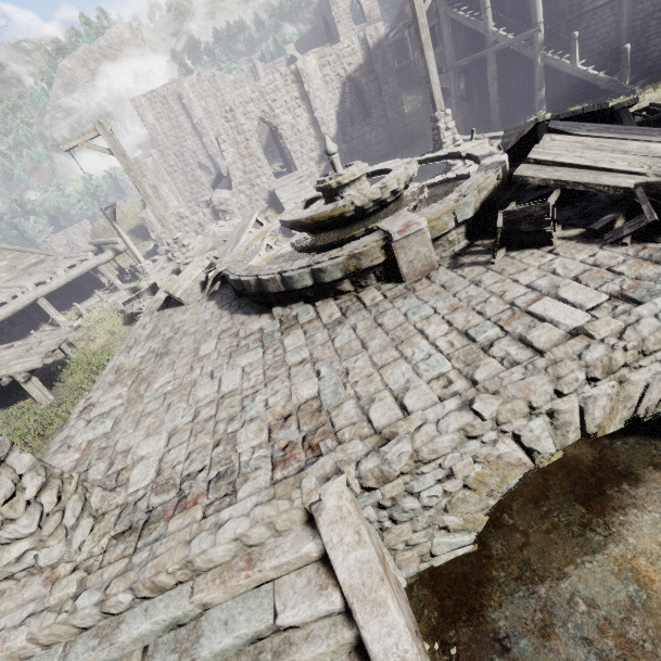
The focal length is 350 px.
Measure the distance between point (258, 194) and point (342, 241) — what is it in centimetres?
2194

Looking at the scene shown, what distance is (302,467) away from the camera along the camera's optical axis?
3.11 m

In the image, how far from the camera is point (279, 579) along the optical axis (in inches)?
108

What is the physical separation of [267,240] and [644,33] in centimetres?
1939

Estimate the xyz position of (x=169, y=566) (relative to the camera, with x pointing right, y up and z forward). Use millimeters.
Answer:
(-1227, -1802, 2699)

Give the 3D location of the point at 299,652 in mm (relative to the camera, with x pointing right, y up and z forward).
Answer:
(-221, -2293, 2497)

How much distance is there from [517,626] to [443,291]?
3439mm

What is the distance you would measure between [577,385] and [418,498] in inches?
62.8

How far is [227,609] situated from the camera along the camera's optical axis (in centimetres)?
272

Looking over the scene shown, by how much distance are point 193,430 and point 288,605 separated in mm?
2292

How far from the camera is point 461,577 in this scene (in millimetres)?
3275

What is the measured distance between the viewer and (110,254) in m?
22.0

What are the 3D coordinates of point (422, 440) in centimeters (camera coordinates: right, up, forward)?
(73, -86, 272)

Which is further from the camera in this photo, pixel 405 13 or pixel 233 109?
pixel 405 13

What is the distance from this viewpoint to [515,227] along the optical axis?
182 inches

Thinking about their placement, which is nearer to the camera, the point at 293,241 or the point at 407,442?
the point at 407,442

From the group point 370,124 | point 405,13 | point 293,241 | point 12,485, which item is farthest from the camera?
point 405,13

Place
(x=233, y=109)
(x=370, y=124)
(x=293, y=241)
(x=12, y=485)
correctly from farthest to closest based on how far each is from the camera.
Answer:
(x=370, y=124) → (x=233, y=109) → (x=293, y=241) → (x=12, y=485)

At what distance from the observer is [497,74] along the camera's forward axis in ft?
64.8

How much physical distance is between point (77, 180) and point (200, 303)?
82341mm

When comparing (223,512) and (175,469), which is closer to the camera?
(223,512)

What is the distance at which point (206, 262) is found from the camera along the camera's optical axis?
999 centimetres

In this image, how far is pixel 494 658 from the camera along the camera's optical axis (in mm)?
2767
